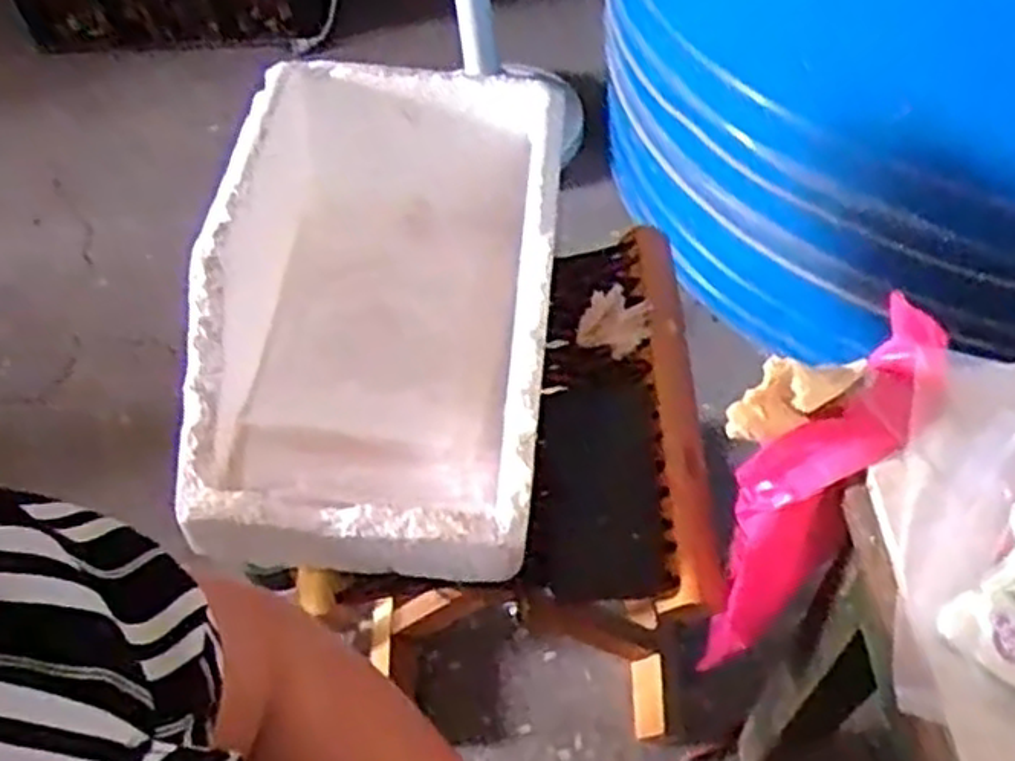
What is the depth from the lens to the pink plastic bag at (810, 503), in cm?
57.8
